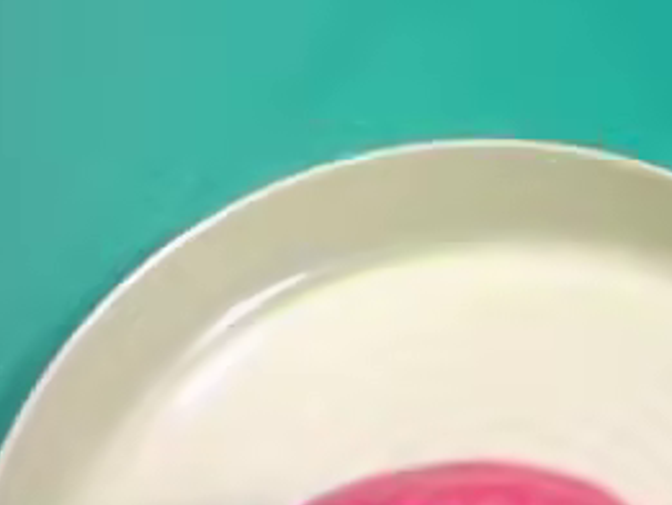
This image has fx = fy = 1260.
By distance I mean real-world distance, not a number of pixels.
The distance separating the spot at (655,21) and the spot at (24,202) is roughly 15.0 centimeters.
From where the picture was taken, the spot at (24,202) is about 27.5 centimeters away.
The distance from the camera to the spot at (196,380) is 25.0 centimeters.
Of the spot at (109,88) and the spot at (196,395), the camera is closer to the spot at (196,395).
